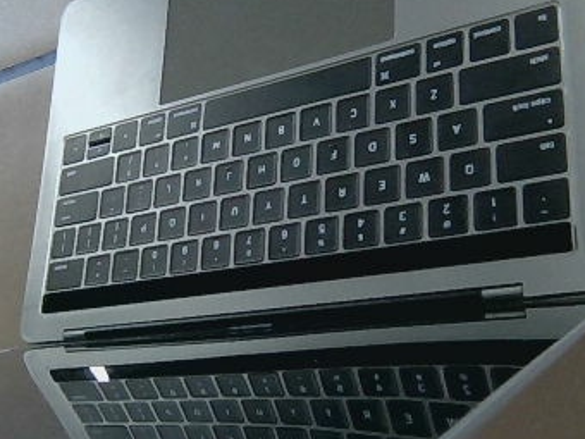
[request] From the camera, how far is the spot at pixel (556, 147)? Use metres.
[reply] 0.309
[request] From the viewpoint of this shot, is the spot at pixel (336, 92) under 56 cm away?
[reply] yes
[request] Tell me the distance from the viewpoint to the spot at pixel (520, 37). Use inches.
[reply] 13.1
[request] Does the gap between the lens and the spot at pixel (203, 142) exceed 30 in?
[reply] no
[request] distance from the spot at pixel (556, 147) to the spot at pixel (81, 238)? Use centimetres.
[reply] 25.0
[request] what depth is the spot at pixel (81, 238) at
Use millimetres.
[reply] 430
